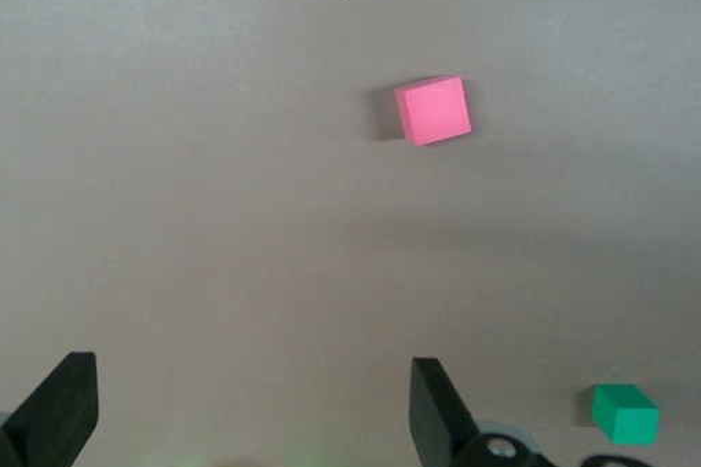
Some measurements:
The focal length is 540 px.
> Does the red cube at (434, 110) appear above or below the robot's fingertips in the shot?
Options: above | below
above
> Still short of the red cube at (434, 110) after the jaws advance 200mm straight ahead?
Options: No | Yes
Yes
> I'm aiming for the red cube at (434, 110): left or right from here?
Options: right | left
right
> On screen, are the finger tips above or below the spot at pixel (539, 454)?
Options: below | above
above
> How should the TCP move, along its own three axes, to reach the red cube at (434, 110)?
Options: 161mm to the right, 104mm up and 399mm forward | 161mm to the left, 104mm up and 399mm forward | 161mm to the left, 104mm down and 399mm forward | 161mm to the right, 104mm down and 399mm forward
161mm to the right, 104mm up and 399mm forward
